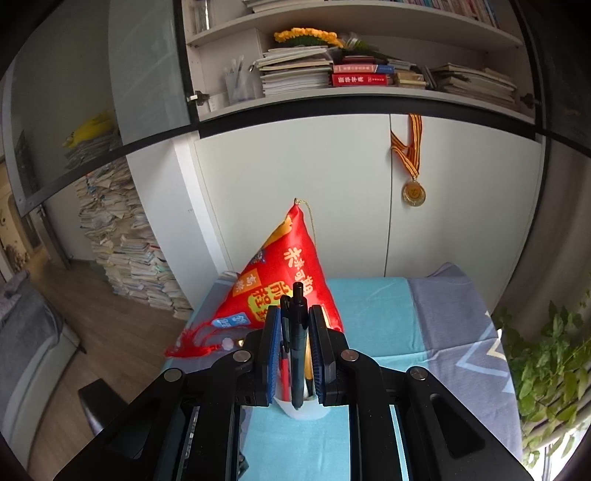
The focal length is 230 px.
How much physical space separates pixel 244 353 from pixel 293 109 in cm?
55.0

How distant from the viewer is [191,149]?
55.1 cm

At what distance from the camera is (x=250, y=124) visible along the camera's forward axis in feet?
1.668

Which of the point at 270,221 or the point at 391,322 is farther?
the point at 270,221

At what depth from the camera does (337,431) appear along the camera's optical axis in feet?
0.713

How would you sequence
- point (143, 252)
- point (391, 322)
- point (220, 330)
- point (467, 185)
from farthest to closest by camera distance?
point (143, 252) > point (467, 185) > point (220, 330) > point (391, 322)

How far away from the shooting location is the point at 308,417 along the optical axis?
0.234m

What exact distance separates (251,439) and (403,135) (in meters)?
0.636

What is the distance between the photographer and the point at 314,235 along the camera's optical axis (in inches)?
25.45

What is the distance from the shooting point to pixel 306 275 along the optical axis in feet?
1.001

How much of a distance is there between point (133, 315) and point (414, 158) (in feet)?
5.257

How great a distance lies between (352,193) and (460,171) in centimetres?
30.4

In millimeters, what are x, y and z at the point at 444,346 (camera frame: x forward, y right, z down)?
(277, 236, 147)

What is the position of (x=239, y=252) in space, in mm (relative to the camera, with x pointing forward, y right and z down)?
(746, -180, -2)

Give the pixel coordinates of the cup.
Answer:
(303, 409)

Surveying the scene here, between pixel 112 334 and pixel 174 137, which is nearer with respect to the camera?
pixel 174 137

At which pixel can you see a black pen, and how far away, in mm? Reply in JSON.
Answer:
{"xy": [297, 344], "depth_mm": 113}

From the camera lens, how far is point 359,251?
0.645 m

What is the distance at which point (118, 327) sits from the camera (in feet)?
3.500
